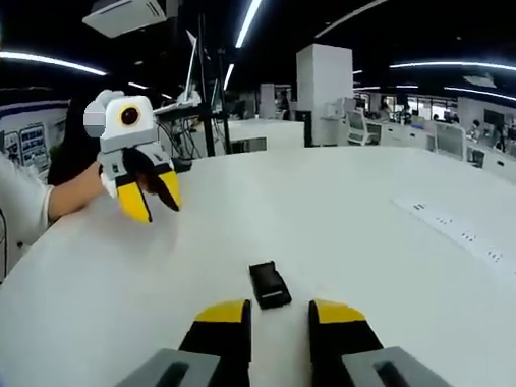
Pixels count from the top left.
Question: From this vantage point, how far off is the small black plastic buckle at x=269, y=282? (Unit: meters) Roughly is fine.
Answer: The small black plastic buckle at x=269, y=282 sits about 0.14 m away.

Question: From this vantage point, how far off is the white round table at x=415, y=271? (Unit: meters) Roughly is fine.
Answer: The white round table at x=415, y=271 sits about 0.16 m away.

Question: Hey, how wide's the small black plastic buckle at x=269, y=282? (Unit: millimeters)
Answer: Around 21 mm, I'd say.

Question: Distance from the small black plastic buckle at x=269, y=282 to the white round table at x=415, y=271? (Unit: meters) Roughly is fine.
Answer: Just about 0.13 m.

